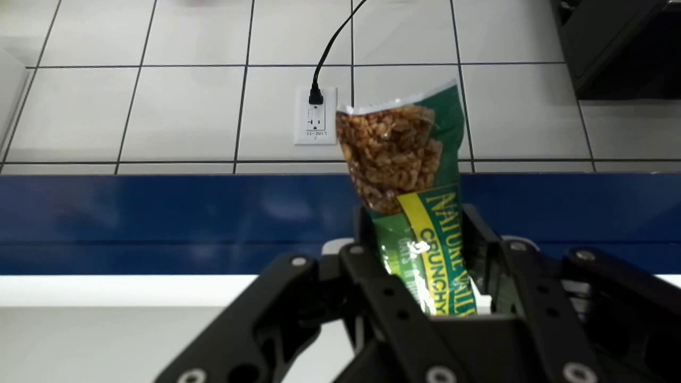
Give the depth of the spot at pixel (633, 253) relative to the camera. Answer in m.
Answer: About 0.255 m from the camera.
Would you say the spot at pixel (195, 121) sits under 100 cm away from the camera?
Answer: Yes.
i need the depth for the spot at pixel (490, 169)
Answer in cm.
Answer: It's 66.3 cm away.
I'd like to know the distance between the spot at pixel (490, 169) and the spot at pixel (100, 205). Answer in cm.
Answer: Best guess: 57.5 cm.
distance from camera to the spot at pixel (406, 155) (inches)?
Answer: I'd say 5.6 in.
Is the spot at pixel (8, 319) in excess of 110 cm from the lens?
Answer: No.
